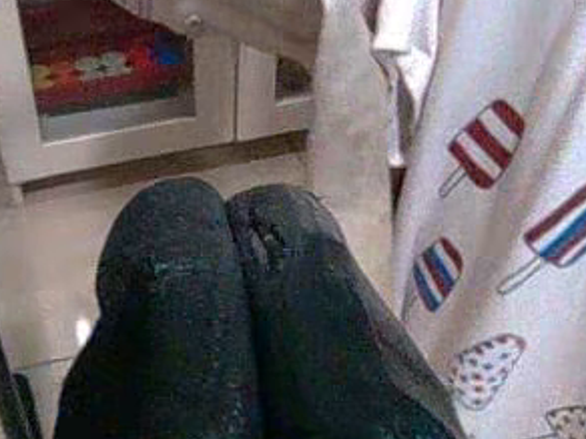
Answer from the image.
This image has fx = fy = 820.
Which is closest to the camera between the point at x=330, y=127 and the point at x=322, y=427?
point at x=322, y=427
Which is closest to the camera between the point at x=193, y=157 and the point at x=362, y=33?
point at x=362, y=33
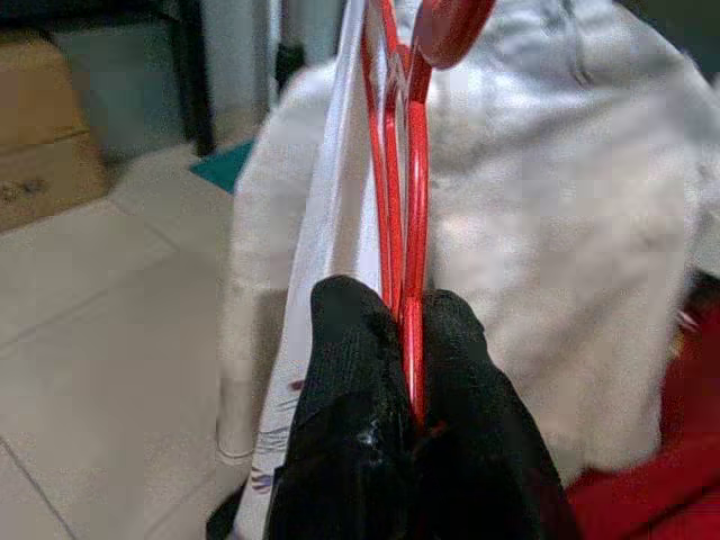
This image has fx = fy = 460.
Which is closest to the camera between the point at x=461, y=327 and the point at x=10, y=444?
point at x=461, y=327
Which is closest to the camera between the point at x=280, y=75 and the point at x=342, y=322?
point at x=342, y=322
